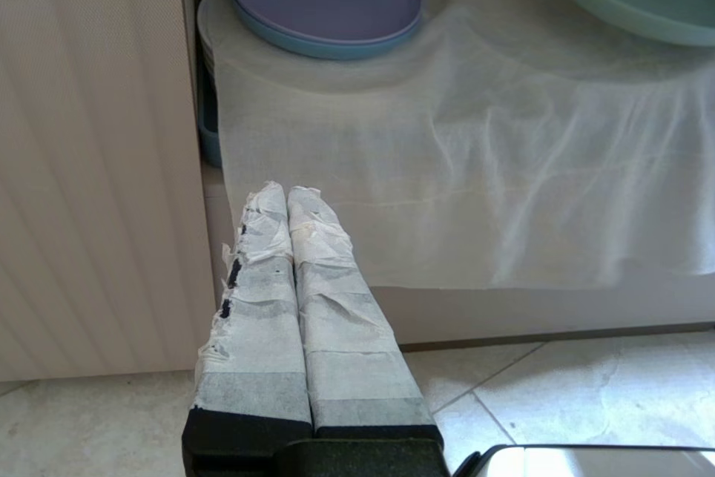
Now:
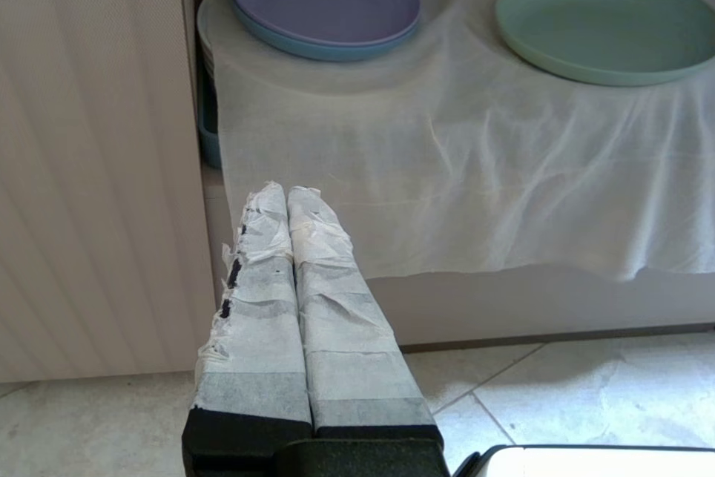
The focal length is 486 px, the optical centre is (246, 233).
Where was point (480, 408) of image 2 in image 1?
[480, 407]
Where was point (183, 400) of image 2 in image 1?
[183, 399]
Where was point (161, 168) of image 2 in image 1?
[161, 167]
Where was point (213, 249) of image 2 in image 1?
[213, 249]
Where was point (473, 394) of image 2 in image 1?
[473, 393]
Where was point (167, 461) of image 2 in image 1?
[167, 460]
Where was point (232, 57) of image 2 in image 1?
[232, 55]
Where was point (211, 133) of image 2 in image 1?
[211, 132]
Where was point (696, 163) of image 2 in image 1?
[698, 163]
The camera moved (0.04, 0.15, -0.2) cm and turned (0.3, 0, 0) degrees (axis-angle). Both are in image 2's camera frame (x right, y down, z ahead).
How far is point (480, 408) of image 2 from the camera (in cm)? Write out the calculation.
Match in image 1: (480, 407)
Lens distortion: small
With the camera's turn undone = (480, 407) rotated by (-0.3, 0, 0) degrees = (480, 410)
Disparity in y = 410 - 408 = 2 px, too small to triangulate
Depth ≈ 71.8 cm
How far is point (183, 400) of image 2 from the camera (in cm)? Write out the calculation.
Match in image 1: (183, 399)
Lens distortion: small
With the camera's turn undone = (183, 399) rotated by (-0.3, 0, 0) degrees = (183, 402)
Disparity in y = 402 - 400 = 2 px, too small to triangulate
Depth ≈ 71.1 cm
